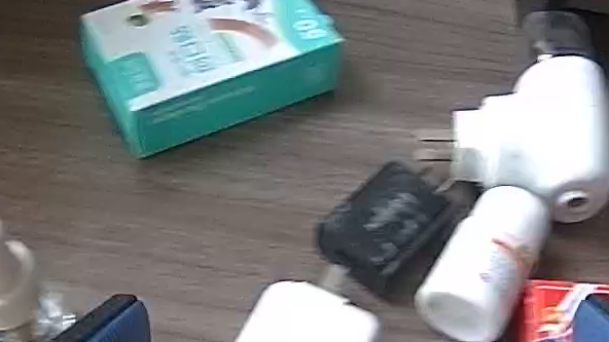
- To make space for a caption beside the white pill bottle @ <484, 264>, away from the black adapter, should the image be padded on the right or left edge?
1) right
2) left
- 1
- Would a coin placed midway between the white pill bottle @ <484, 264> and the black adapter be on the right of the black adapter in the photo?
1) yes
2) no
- 1
